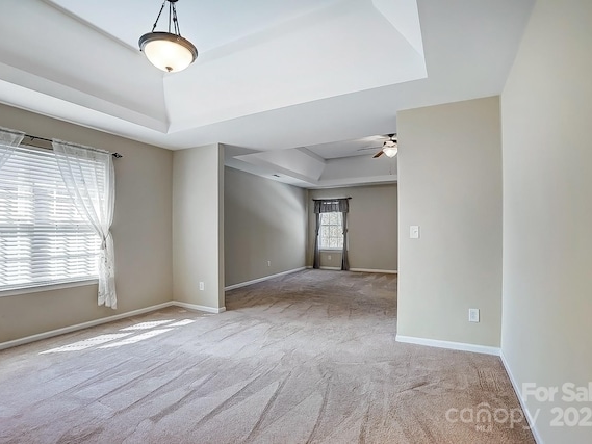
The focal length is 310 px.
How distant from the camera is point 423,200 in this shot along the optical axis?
3.23 metres

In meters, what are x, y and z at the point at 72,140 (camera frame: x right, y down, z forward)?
(-2.65, -0.96, 3.67)

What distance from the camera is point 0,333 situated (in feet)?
10.1

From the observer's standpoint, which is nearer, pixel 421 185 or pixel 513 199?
pixel 513 199

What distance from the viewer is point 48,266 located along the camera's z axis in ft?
11.4

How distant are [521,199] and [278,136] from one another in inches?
119

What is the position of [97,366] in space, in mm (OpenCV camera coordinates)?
(-1748, 1271, 2723)

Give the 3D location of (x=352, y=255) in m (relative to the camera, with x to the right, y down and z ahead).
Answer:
(1.63, 0.96, 8.96)

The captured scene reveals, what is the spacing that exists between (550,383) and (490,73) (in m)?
2.27

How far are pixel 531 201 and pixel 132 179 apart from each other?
14.7 feet

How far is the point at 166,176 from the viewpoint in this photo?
15.9 ft

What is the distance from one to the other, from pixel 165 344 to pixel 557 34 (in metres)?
3.83

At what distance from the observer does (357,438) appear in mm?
1778

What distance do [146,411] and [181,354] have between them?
37.7 inches

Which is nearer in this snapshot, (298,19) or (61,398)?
(61,398)

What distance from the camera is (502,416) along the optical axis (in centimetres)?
198

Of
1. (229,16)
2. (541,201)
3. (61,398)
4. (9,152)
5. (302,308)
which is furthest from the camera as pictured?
(302,308)

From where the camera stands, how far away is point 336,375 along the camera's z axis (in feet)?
8.34

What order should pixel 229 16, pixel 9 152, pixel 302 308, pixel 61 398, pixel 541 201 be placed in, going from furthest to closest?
pixel 302 308 > pixel 9 152 > pixel 229 16 > pixel 61 398 > pixel 541 201

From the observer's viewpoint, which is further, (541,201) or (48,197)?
(48,197)

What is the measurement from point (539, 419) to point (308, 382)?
146 centimetres

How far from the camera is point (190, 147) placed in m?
4.77

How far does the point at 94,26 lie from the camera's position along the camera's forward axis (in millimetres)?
2790
